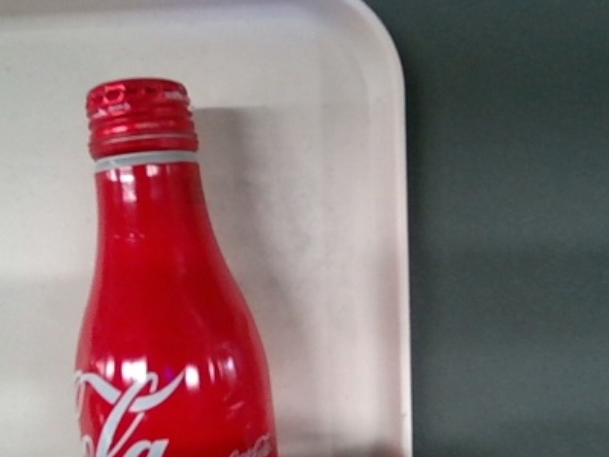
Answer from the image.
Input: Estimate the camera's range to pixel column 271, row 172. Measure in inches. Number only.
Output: 7.4
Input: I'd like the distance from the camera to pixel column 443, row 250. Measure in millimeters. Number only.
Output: 189
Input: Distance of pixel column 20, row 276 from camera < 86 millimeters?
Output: Nope
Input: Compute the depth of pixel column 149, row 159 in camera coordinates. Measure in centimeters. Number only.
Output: 14.5
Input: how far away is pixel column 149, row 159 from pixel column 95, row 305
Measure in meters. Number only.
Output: 0.039
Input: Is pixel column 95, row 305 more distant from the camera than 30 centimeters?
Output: Nope
